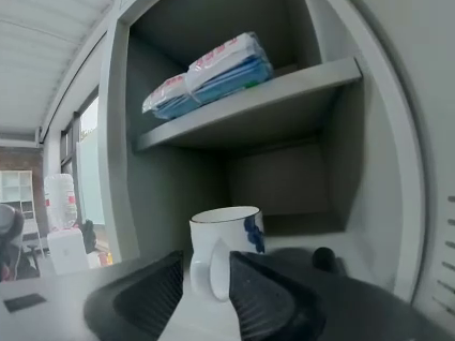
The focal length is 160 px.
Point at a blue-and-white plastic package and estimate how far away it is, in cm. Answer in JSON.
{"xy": [210, 73], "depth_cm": 12.8}
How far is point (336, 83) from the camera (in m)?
0.104
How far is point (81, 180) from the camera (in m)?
2.110
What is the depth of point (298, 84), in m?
0.120
